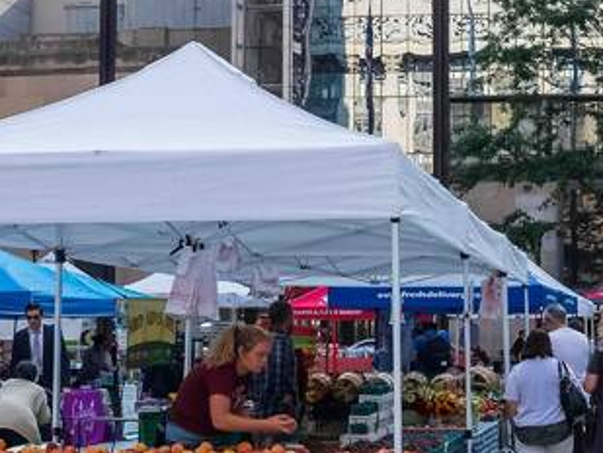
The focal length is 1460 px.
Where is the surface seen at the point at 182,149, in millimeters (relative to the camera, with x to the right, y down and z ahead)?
(-670, -434, 8313)

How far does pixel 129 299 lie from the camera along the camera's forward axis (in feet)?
58.3

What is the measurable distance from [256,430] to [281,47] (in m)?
59.1

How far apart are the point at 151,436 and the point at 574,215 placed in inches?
1539

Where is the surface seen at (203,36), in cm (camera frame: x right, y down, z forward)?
(-493, -965, 7489)

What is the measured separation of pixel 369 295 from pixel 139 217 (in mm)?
15407

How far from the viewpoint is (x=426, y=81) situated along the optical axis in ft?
208

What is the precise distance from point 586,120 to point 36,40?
32.5 metres

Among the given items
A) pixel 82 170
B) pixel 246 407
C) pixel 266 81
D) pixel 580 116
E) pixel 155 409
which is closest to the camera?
pixel 82 170

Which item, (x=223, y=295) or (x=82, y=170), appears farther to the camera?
(x=223, y=295)

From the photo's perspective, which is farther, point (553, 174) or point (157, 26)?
point (157, 26)

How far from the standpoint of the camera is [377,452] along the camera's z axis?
8.96 meters

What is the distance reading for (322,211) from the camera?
8.09m

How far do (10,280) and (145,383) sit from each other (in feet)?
8.39

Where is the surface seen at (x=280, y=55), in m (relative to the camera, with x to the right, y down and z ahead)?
(-0.98, -7.89, 67.96)

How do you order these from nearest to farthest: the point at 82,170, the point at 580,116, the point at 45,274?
the point at 82,170 < the point at 45,274 < the point at 580,116

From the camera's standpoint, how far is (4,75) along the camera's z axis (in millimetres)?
76747

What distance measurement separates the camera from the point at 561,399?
11.3m

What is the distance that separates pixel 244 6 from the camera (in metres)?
68.4

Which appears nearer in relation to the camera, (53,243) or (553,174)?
(53,243)

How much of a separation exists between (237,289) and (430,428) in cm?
828

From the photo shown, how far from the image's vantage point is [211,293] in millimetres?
11102

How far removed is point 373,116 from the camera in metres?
62.3
